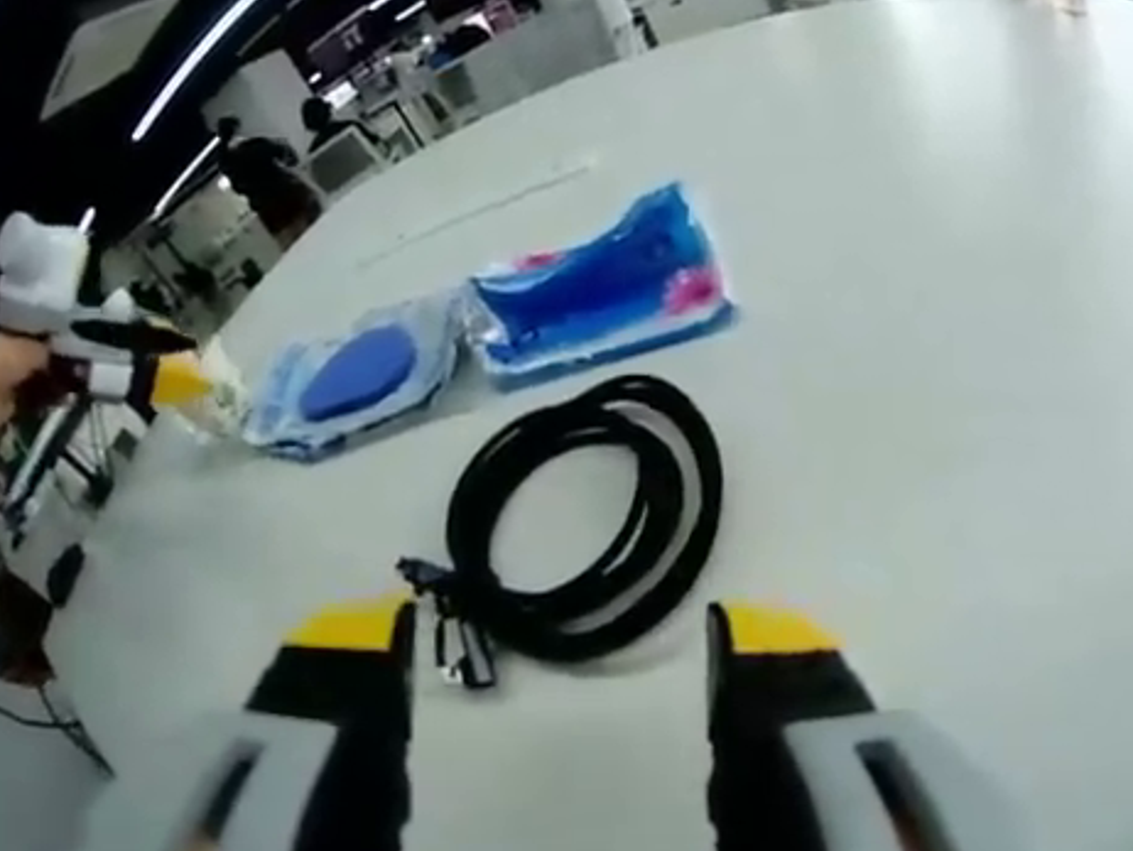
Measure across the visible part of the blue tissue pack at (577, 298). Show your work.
Physical span ≈ 13.5 cm
Opposite edges: (469, 336), (712, 251)
Span in the image = √((712 − 469)² + (336 − 251)²) = 257 px
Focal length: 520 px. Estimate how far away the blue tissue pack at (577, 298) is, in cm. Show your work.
Depth = focal length × physical span ÷ span in the image = 520 × 13.5 ÷ 257 = 27.3 cm
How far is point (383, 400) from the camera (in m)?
0.299
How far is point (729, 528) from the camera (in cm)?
15.5
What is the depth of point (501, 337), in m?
0.277
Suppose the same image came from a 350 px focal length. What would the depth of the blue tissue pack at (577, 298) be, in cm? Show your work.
Depth = focal length × physical span ÷ span in the image = 350 × 13.5 ÷ 257 = 18.4 cm
